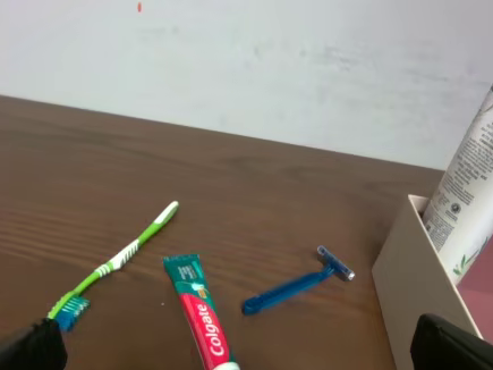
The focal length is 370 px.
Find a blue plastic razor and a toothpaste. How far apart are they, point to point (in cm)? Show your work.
Blue plastic razor: pixel (273, 296), depth ≈ 31.6 cm
Toothpaste: pixel (183, 266), depth ≈ 32.4 cm
Gap in the image plane ≈ 8.3 cm
Depth gap = 32.4 − 31.6 = 0.8 cm
Distance = √(gap in the image plane² + depth gap²) = √(8.3² + 0.8²) = 8.3 cm
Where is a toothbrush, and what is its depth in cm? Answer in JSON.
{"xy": [71, 305], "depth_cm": 27.7}
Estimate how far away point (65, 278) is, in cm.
30.9
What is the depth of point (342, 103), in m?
0.563
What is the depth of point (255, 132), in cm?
60.4
